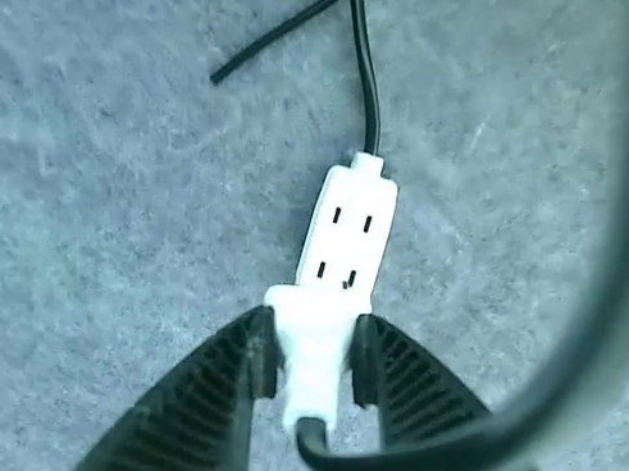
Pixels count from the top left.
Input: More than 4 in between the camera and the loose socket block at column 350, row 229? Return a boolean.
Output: True
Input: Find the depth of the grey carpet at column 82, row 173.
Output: 9.0 in.
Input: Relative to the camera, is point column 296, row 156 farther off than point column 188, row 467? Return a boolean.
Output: True
